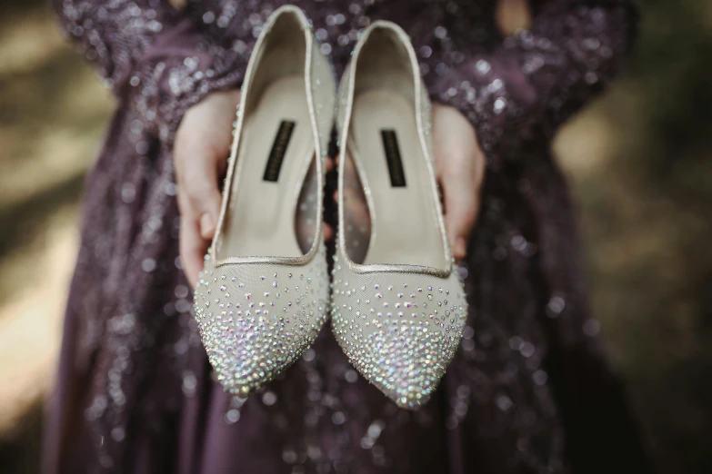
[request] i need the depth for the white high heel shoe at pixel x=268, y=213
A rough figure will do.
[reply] roughly 14 in
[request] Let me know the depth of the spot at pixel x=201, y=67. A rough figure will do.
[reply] roughly 13 in
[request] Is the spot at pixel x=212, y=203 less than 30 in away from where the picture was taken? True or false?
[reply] true
